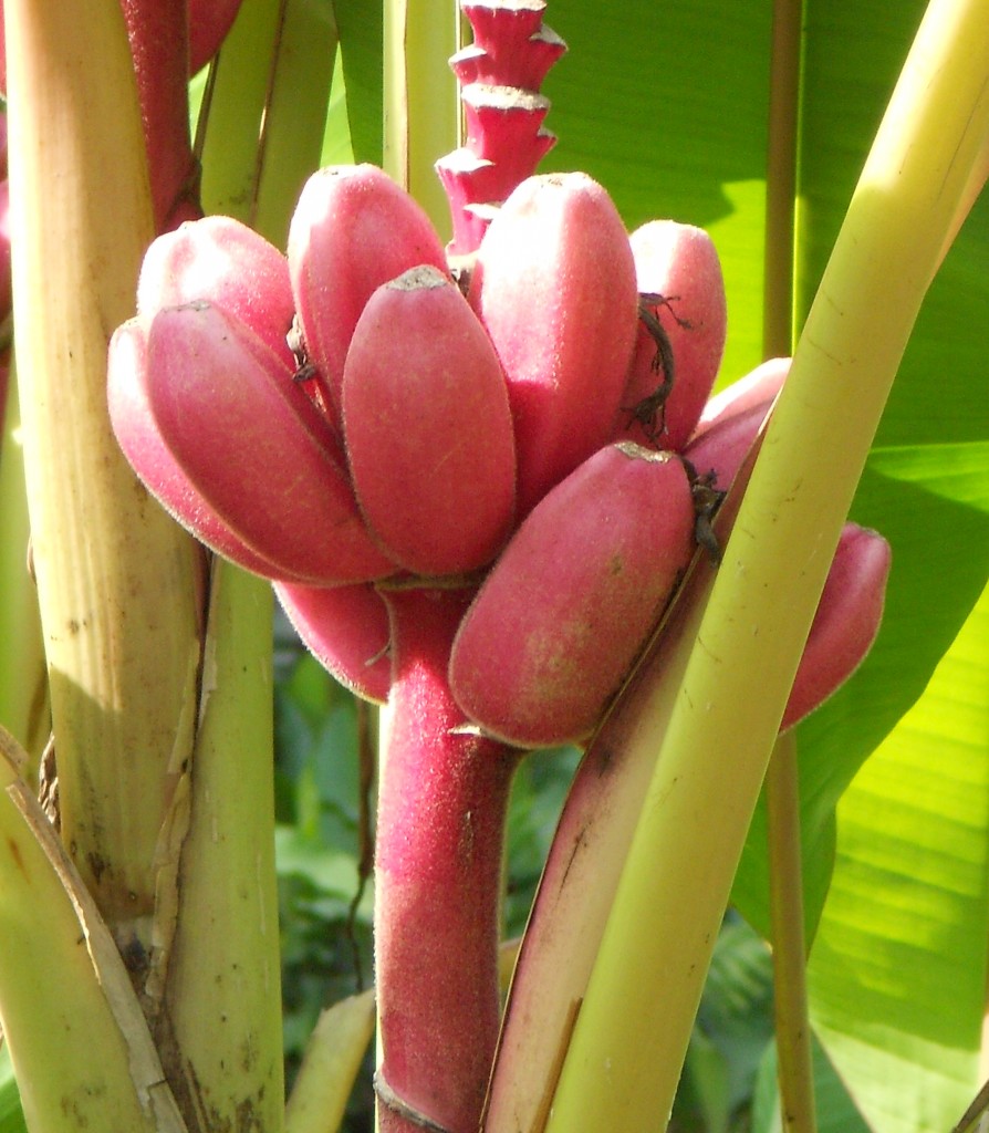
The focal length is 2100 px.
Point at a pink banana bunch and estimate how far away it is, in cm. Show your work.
Position in the image: (449, 427)
Opposite edges: (126, 325), (880, 574)
Size in the image = sqrt((880 - 126)^2 + (574 - 325)^2) = 794 px
Physical size ≈ 18.4 cm
Depth = focal length * physical size / size in the image = 2100 * 18.4 / 794 = 48.7 cm
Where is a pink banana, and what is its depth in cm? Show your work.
Position in the image: (558, 320)
Opposite edges: (558, 177), (558, 479)
Size in the image = 479 - 177 = 302 px
Physical size ≈ 7.0 cm
Depth = focal length * physical size / size in the image = 2100 * 7.0 / 302 = 48.7 cm
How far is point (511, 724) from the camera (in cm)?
48.8
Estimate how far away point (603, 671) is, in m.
0.485
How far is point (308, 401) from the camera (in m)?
0.502
